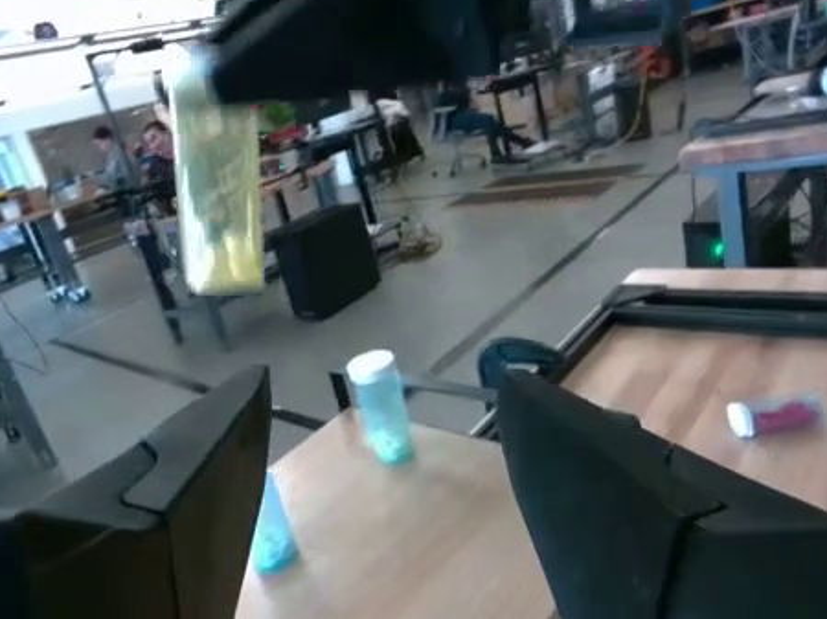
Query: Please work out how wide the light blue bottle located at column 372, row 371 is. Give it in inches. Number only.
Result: 1.1
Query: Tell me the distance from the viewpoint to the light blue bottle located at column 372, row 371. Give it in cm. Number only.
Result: 32.8
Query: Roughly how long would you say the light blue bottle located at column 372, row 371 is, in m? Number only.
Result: 0.066
